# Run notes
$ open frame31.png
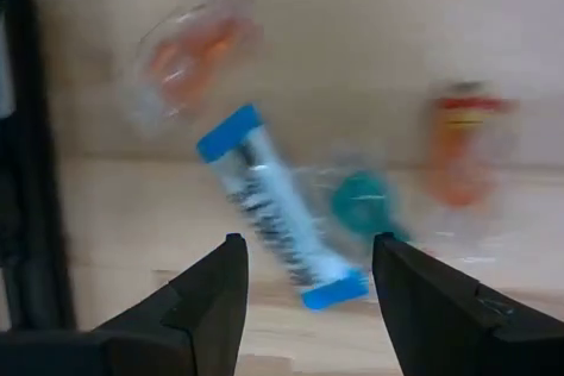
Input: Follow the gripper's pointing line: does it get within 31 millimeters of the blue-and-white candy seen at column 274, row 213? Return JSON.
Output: {"value": true}
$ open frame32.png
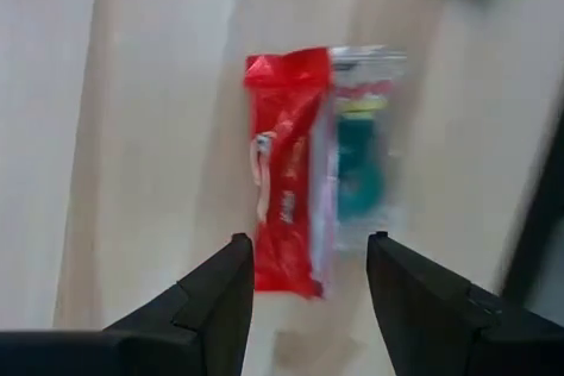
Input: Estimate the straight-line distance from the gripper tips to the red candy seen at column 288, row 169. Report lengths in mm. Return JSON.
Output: {"value_mm": 32}
